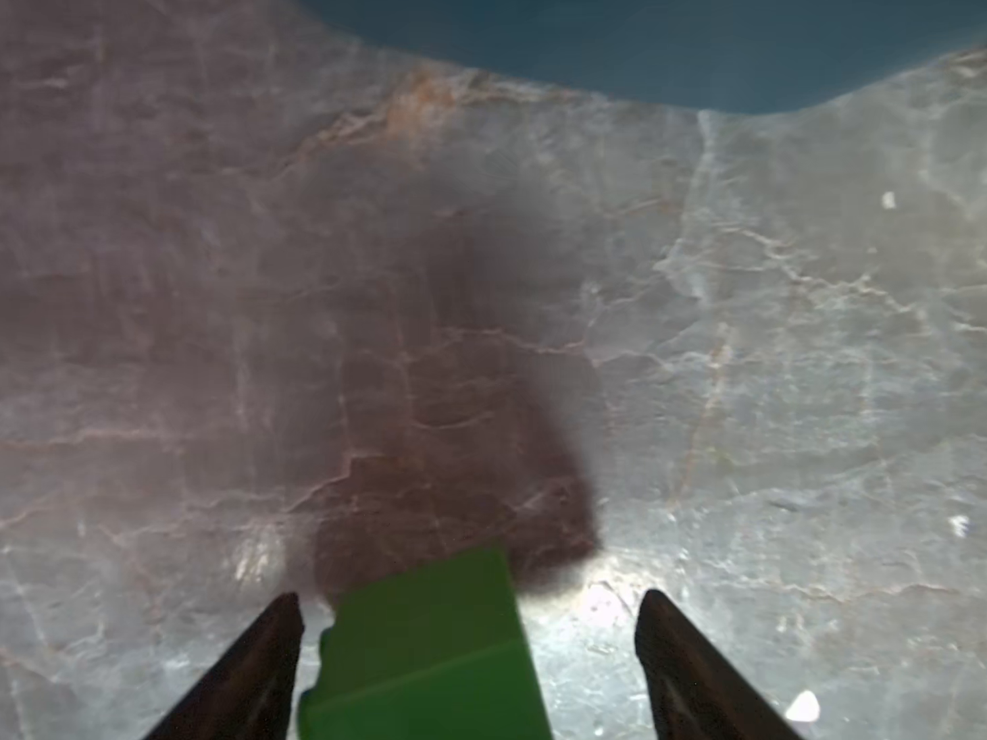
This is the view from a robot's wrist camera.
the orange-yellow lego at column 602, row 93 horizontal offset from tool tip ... not in the image
green lego pixel ... column 428, row 664
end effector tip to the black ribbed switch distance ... can't see any black ribbed switch
